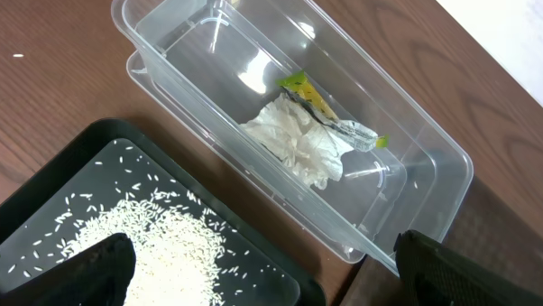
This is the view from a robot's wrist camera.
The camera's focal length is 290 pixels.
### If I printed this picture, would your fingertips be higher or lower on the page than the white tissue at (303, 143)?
lower

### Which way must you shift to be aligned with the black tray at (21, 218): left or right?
left

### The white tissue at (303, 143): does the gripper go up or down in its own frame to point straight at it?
down

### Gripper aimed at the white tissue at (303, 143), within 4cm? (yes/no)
no

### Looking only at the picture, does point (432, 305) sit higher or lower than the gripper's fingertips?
lower

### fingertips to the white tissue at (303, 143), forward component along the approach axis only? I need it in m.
0.196m

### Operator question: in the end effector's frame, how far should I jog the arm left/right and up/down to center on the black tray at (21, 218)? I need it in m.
left by 0.208m, down by 0.096m

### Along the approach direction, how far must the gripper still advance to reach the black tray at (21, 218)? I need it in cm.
12.4cm

